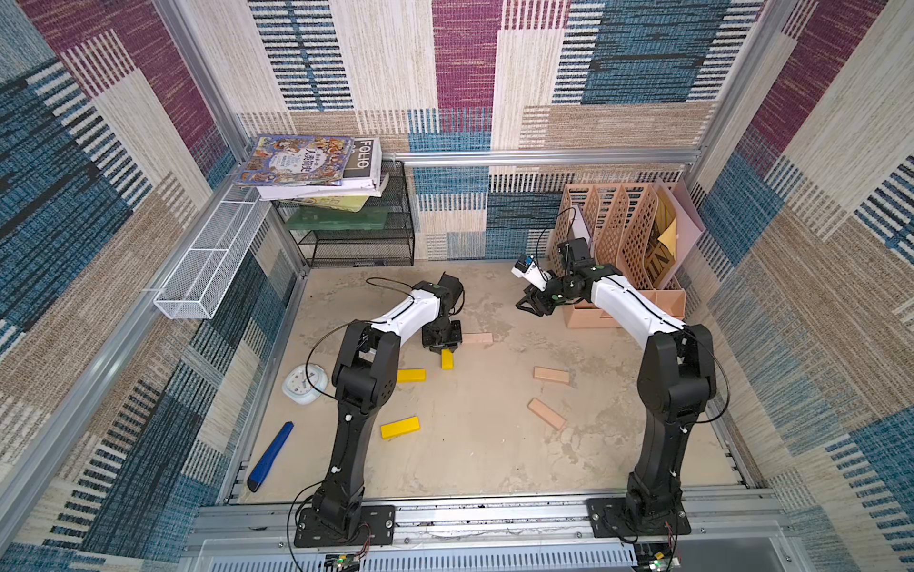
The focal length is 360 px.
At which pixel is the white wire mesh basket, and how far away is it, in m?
(196, 282), 0.725 m
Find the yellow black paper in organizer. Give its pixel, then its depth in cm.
(660, 254), 100.8 cm
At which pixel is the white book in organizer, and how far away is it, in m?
(580, 225), 1.017 m
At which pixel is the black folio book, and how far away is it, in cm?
(363, 177), 81.0 cm
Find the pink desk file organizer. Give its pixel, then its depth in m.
(645, 233), 1.078 m
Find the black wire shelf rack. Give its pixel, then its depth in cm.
(326, 231), 116.2 cm
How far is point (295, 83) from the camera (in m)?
0.82
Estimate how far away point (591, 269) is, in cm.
72.1
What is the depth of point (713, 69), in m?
0.82
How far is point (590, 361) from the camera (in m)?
1.00
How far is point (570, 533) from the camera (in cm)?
75.0
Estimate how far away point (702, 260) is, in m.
0.99
